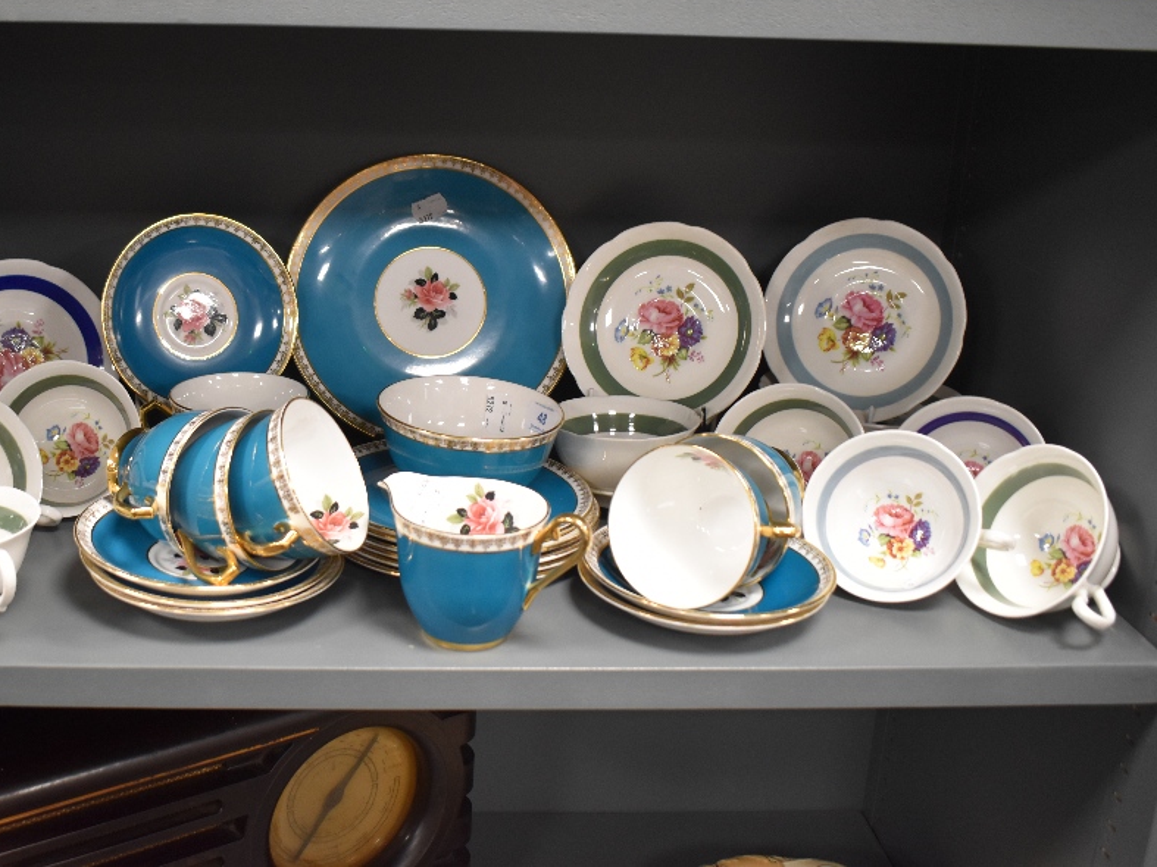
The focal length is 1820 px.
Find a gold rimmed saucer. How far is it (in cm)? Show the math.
Position in the image: (219, 607)
Edges: (102, 590), (334, 581)
Apparent size = √((334 − 102)² + (590 − 581)²) = 232 px
Physical size ≈ 14.5 cm
Distance = focal length × physical size ÷ apparent size = 1820 × 14.5 ÷ 232 = 113.8 cm
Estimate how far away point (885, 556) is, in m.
1.212
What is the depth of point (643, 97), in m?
1.349
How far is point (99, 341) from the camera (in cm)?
134.4
